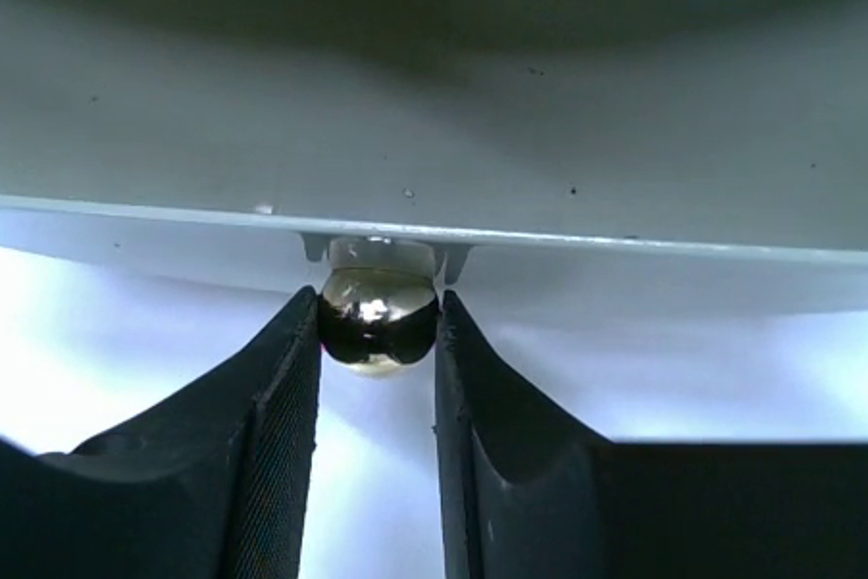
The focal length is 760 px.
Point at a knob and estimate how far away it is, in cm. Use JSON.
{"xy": [378, 299], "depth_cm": 12.8}
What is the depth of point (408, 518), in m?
0.190
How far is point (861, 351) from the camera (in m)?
0.184
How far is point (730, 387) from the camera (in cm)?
18.6
